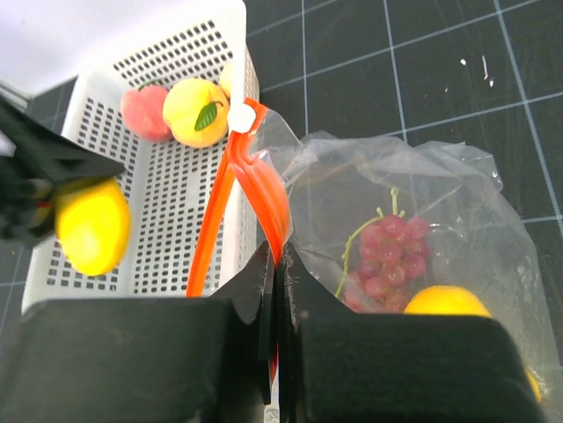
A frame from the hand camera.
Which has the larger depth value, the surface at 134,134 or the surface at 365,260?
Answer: The surface at 134,134
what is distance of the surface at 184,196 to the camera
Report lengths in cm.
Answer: Around 44.1 centimeters
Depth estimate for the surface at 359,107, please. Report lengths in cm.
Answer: Around 37.5 centimeters
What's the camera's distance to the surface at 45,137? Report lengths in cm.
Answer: Around 28.2 centimeters
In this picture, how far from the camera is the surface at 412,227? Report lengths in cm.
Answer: Around 31.5 centimeters
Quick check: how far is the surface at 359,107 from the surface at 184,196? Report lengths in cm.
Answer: Around 23.9 centimeters
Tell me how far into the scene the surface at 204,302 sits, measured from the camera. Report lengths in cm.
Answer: Around 3.5 centimeters
